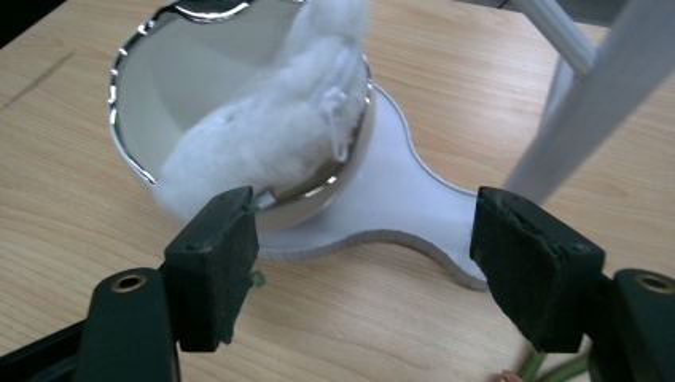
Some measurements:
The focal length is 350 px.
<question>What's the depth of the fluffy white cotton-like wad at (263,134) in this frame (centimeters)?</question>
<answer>12.0 cm</answer>
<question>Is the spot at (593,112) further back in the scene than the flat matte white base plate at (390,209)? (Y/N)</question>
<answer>N</answer>
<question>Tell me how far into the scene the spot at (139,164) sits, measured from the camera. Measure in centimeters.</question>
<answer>15.9 cm</answer>
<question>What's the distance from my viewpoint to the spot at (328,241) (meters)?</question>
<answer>0.212 m</answer>
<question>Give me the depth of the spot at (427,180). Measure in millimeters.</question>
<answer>233 mm</answer>
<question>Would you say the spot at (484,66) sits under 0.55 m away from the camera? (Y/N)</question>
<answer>Y</answer>
